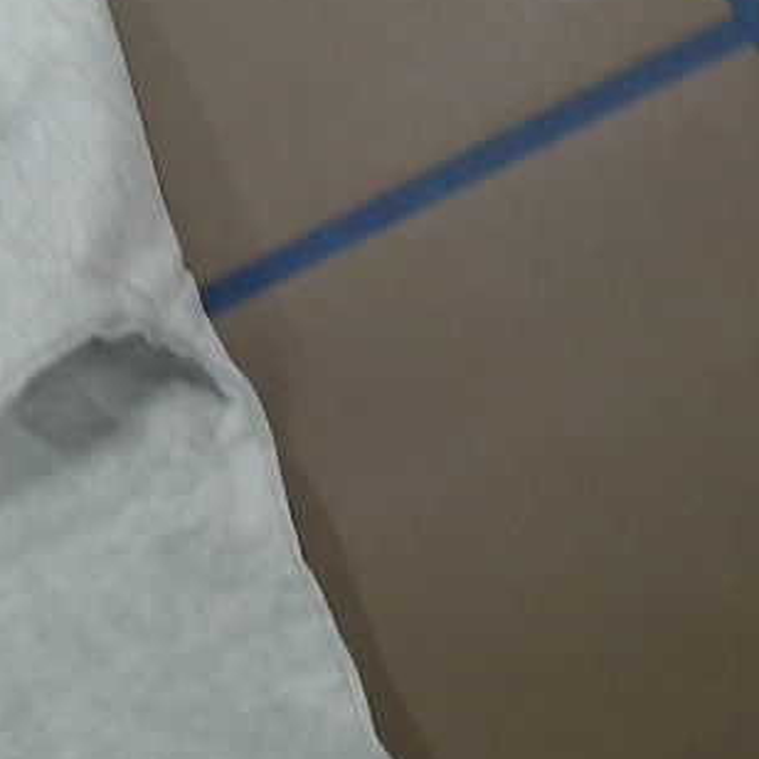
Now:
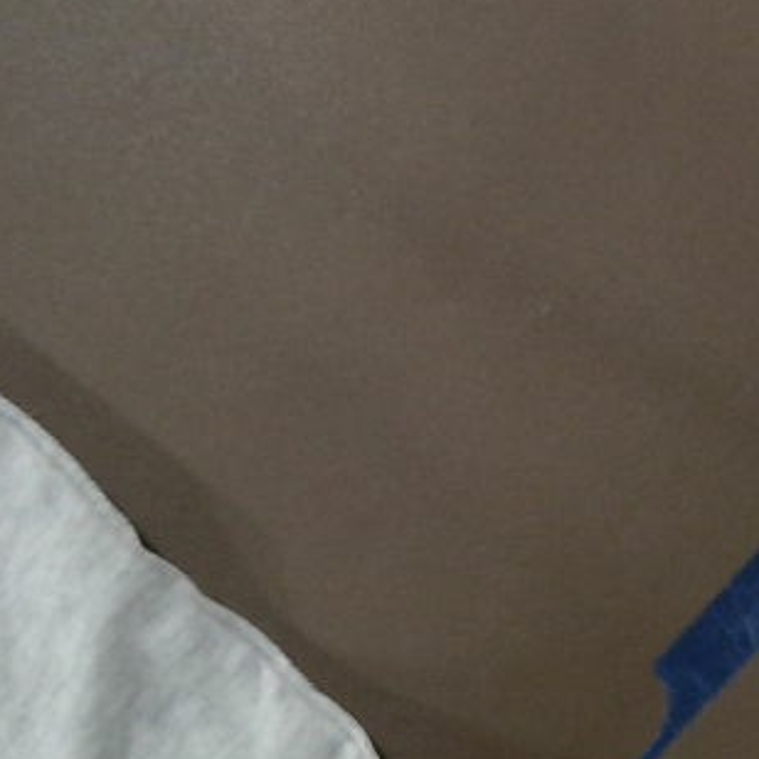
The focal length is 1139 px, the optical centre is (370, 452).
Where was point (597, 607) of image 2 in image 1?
out of view
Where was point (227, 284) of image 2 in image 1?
out of view
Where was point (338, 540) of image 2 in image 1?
out of view
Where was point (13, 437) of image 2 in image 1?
out of view
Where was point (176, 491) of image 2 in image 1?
out of view
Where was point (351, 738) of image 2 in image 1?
out of view
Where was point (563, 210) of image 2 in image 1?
out of view
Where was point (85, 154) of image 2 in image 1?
out of view
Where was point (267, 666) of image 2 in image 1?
out of view
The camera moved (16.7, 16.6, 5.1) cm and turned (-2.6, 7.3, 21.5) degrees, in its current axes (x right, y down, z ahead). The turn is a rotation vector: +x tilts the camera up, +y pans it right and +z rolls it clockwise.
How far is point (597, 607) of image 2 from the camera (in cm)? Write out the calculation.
Match in image 1: out of view, so can't triangulate
Depth by eye ≈ 18.4 cm
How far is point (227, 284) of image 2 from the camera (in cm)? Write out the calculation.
Match in image 1: out of view, so can't triangulate
Depth by eye ≈ 20.0 cm
